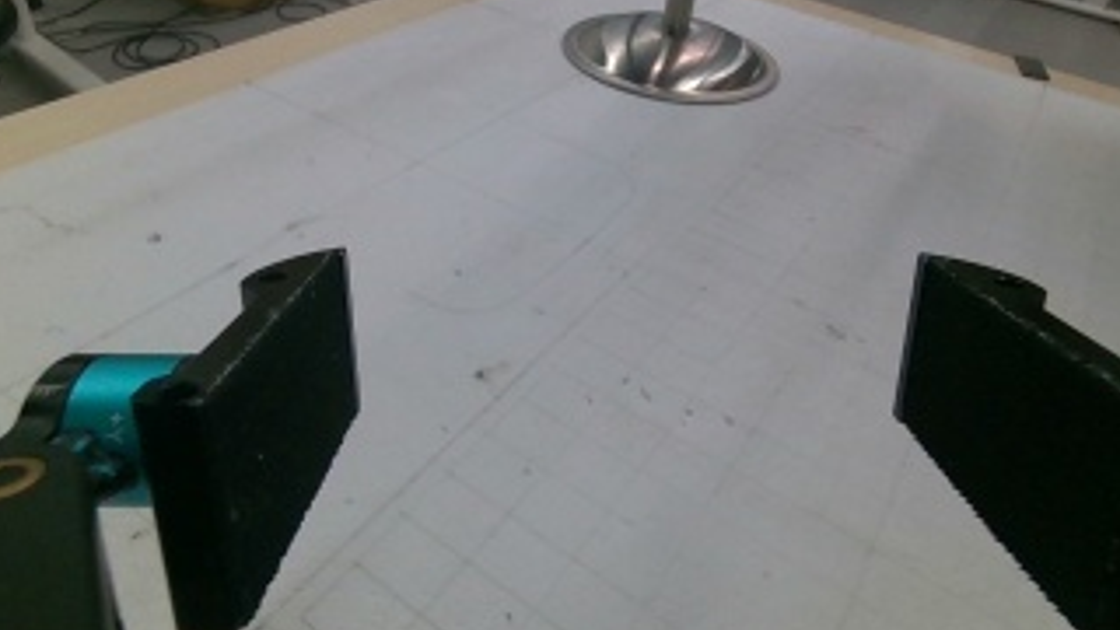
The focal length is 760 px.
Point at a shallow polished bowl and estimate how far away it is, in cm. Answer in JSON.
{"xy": [705, 68], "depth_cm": 49.9}
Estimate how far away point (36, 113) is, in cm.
39.0
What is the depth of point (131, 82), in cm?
42.4
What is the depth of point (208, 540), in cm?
6.7
